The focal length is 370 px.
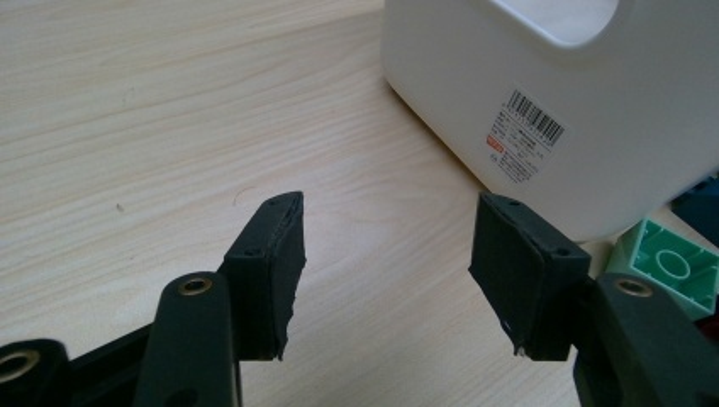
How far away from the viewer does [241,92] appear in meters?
0.224

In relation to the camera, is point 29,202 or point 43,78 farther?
point 43,78

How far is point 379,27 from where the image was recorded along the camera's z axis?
27.4cm

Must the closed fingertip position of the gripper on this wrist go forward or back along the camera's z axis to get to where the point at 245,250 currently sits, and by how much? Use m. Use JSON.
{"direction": "back", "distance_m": 0.039}

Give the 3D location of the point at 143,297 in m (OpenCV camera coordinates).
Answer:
(-0.088, 0.038, 0.149)

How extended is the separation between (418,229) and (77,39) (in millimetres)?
256

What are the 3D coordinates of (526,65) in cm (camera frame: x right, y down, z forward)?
(6.0, -4.9, 13.1)

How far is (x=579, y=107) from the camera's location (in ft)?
0.398

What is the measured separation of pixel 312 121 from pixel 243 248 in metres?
0.150

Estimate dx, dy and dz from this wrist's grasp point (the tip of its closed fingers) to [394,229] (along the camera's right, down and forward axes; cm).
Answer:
(0.7, 0.5, 6.2)

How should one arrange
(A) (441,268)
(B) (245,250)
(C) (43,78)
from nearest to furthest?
(B) (245,250)
(A) (441,268)
(C) (43,78)

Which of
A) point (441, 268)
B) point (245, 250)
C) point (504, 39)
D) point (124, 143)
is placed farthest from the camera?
point (124, 143)

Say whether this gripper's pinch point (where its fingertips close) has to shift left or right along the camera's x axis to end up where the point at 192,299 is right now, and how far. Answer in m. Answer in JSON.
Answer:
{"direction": "left", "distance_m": 0.040}

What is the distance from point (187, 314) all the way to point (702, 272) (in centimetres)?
19.4

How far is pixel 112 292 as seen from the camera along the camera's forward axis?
14.9 cm

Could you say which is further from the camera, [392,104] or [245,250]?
[392,104]

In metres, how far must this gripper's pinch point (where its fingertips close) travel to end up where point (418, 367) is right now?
0.063

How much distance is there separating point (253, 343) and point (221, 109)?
17.2 centimetres

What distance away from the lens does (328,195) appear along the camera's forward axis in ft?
0.606

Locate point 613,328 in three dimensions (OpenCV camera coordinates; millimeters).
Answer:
(42, 21, 60)

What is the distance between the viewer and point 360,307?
0.153 m

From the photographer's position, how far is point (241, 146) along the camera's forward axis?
199 mm

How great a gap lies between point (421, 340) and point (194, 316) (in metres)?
0.107

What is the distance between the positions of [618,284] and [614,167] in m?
0.075

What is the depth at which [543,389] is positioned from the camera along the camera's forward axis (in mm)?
140

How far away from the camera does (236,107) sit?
0.216 m
